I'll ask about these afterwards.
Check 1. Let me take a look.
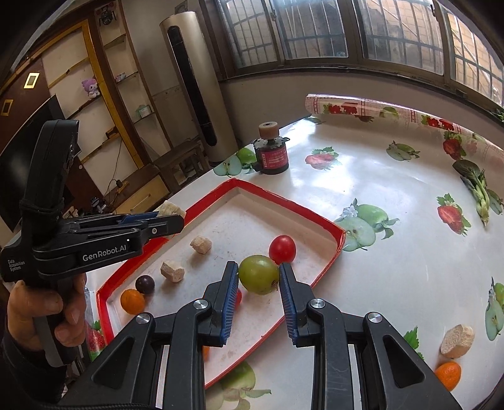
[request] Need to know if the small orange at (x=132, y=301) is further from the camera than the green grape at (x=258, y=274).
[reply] yes
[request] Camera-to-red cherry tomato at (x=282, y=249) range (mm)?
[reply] 199 mm
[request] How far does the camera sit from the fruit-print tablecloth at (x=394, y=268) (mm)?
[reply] 176 mm
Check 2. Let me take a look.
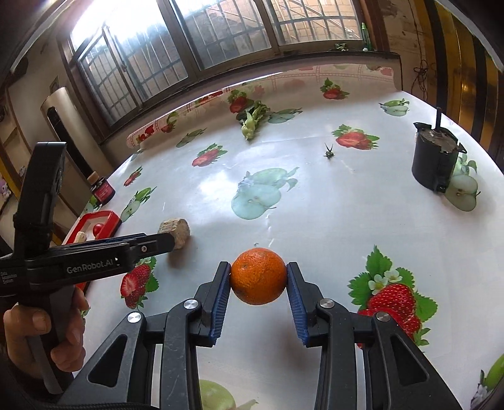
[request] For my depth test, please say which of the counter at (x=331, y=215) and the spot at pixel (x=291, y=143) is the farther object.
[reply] the spot at pixel (x=291, y=143)
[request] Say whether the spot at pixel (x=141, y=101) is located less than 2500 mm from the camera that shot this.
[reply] yes
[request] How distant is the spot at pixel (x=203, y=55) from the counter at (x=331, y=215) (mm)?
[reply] 1577 mm
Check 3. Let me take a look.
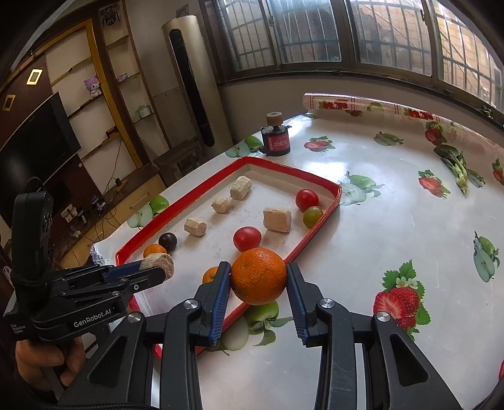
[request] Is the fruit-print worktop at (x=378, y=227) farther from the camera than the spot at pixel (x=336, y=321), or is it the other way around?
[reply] the fruit-print worktop at (x=378, y=227)
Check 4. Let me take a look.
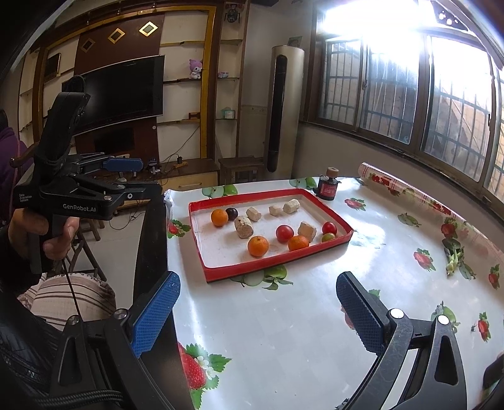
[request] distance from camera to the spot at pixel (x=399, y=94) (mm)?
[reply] 1089 mm
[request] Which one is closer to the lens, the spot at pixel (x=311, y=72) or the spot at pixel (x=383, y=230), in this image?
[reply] the spot at pixel (x=383, y=230)
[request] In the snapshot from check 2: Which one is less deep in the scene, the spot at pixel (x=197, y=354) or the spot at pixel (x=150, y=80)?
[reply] the spot at pixel (x=197, y=354)
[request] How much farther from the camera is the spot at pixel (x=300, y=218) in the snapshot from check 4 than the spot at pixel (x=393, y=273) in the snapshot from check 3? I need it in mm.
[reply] 266 mm
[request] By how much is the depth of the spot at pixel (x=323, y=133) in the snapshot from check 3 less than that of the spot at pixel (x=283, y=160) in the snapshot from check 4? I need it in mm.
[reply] 1701 mm
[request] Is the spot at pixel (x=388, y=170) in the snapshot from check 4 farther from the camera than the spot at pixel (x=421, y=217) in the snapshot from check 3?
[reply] yes
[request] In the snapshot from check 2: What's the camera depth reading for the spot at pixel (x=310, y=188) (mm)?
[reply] 217 mm
